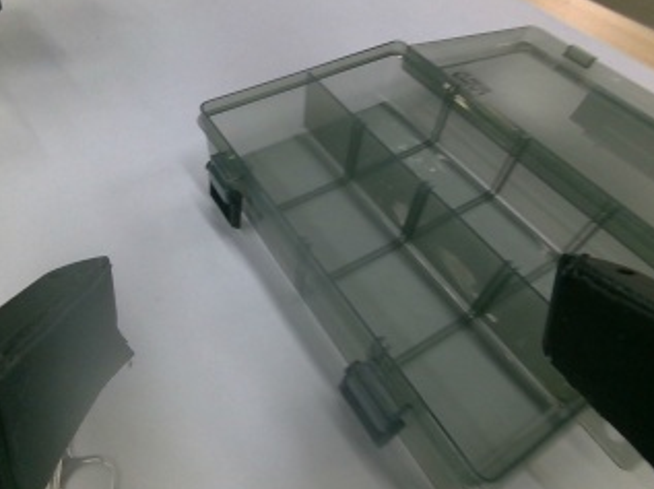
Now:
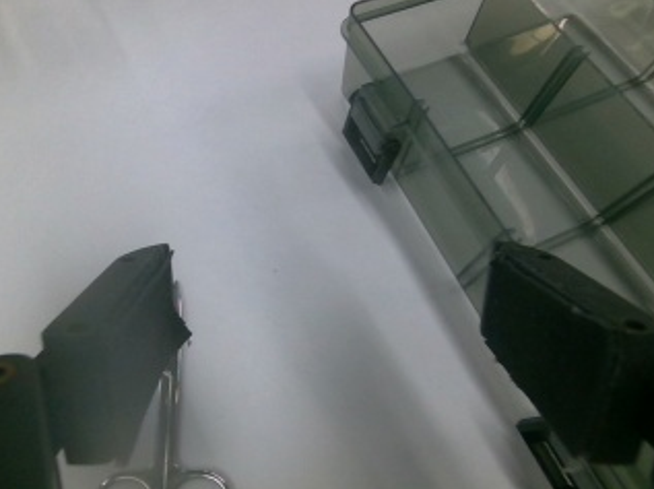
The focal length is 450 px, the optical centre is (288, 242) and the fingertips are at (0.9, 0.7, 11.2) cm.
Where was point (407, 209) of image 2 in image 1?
[260, 244]
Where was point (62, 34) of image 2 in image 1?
out of view
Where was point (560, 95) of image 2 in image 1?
[360, 155]
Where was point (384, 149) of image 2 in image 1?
[230, 199]
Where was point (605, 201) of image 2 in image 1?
[404, 226]
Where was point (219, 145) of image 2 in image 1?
[116, 212]
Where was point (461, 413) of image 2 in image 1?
[303, 390]
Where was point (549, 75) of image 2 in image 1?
[348, 147]
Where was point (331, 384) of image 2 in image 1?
[199, 378]
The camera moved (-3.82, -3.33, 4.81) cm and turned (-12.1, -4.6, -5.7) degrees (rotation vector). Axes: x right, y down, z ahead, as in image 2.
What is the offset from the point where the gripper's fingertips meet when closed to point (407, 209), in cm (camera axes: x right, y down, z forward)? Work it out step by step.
Match in image 1: (260, 244)
Lens distortion: small
With the camera's turn undone = (260, 244) rotated by (12.1, 4.6, 5.7) degrees = (301, 147)
Shift in x = 301 − 407 = -106 px
Pixels from centre = 301 − 288 = 13 px
Depth = (focal length × move right − pixels from centre × move ahead) / shift = (450 × (-3.82) − 13 × 4.81) / (-106) = (-1719 − 62.53) / (-106) = -1781.53 / (-106) = 16.8 cm
Right of the camera = (x − centre x) × depth / focal length = (407 − 288) × 16.8 / 450 = 4.4 cm
Down from the camera = (y − centre y) × depth / focal length = (209 − 242) × 16.8 / 450 = -1.2 cm
Offset = (right, down, depth) − fingertips = (4.4, -1.2, 16.8) − (0.9, 0.7, 11.2) = (3.5, -1.9, 5.6) cm
Would the fingertips close on that exact spot? no
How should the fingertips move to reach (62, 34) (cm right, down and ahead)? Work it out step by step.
Match in image 1: out of view, so can't triangulate
Depth by eye ≈ 21.1 cm
Right of the camera ≈ -10.7 cm
Down from the camera ≈ -9.9 cm
Offset = (right, down, depth) − fingertips = (-10.7, -9.9, 21.1) − (0.9, 0.7, 11.2) = (-11.6, -10.6, 9.9) cm
Would the fingertips close on that exact spot? no
